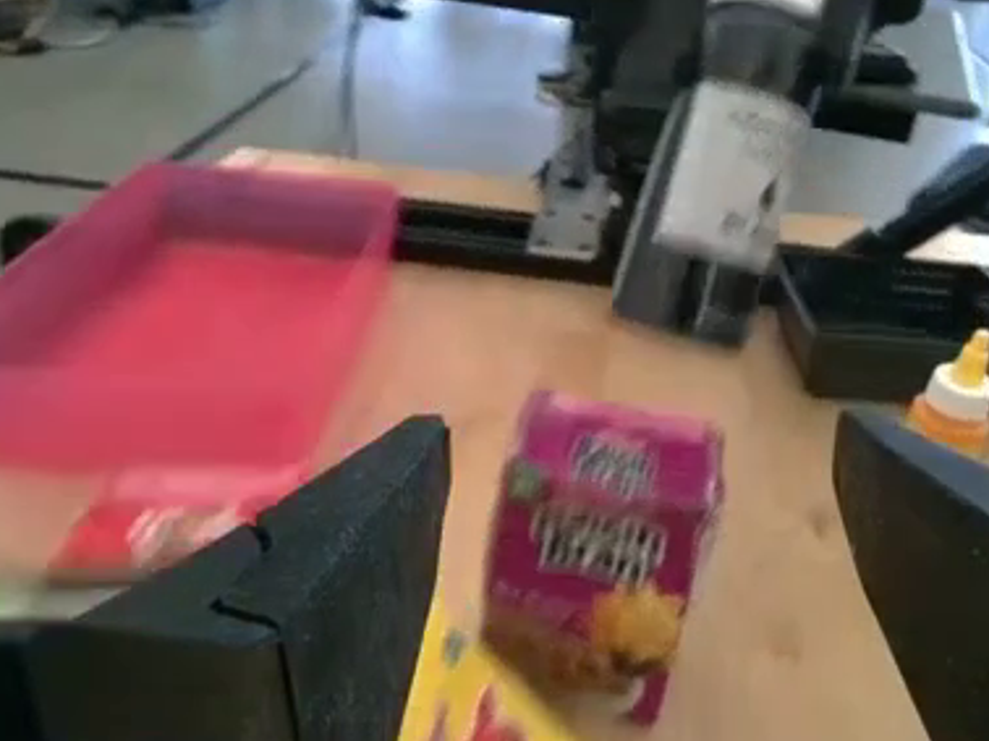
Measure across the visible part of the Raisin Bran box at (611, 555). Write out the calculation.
Actual span: about 7.2 cm
Edges: (492, 523), (694, 578)
Span in pixels = sqrt((694 - 492)^2 + (578 - 523)^2) = 209 px
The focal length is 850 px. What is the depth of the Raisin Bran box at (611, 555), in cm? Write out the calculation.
Depth = focal length * actual span / span in pixels = 850 * 7.2 / 209 = 29.3 cm
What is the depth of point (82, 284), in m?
0.521
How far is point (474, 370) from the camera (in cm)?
52.6
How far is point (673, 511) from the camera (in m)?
0.278
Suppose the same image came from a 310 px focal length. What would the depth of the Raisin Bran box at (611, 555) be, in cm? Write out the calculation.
Depth = focal length * actual span / span in pixels = 310 * 7.2 / 209 = 10.7 cm
